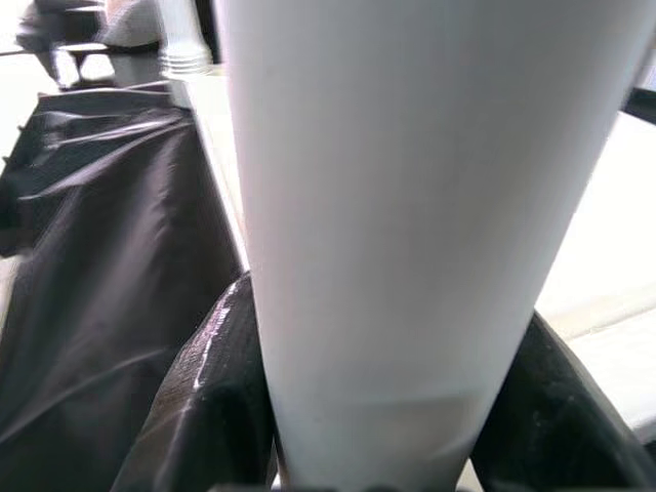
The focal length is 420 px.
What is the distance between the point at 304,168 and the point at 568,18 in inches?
1.13

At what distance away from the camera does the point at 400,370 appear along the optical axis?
5.2 cm

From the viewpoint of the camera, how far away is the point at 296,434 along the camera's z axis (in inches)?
2.38

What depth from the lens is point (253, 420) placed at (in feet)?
0.194

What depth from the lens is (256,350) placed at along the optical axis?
2.42 inches

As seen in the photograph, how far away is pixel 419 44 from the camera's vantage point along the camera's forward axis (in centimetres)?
3.8

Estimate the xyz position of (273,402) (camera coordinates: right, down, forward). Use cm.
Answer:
(-0.8, 2.4, 6.2)

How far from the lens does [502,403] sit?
0.199ft

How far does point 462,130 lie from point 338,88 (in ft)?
0.043

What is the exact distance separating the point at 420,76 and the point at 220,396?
0.150ft

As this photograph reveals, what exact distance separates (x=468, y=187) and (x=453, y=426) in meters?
0.034

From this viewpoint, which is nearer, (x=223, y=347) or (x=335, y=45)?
(x=335, y=45)

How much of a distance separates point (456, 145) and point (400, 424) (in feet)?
0.120

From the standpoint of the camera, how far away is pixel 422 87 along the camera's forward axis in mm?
40

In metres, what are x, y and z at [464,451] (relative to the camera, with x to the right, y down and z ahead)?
(0.020, 0.031, 0.062)

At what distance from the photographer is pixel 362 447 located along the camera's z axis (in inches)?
2.24

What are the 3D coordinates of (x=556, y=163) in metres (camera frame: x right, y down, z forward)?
(0.025, -0.008, 0.045)

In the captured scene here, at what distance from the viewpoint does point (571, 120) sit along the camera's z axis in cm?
4.3

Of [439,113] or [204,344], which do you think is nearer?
[439,113]

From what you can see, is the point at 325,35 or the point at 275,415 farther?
the point at 275,415

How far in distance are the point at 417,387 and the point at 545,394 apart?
0.019m
